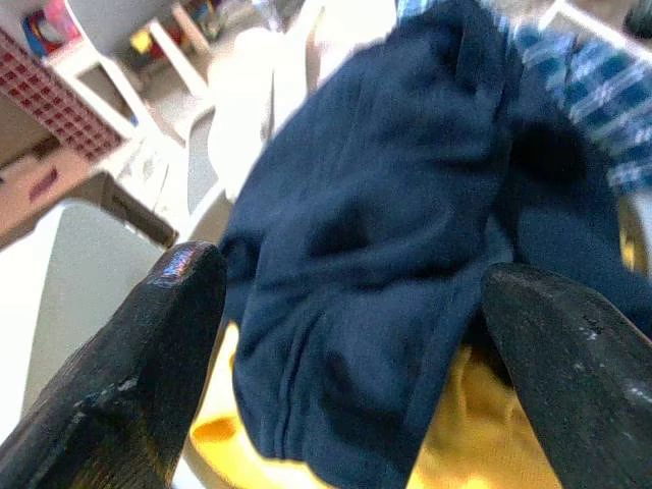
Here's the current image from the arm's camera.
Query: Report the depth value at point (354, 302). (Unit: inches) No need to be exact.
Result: roughly 6 inches
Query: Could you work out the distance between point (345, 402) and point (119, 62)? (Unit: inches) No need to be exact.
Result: roughly 32 inches
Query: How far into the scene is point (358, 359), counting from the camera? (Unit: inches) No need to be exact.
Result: roughly 5 inches
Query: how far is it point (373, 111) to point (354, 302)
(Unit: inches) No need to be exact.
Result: roughly 3 inches
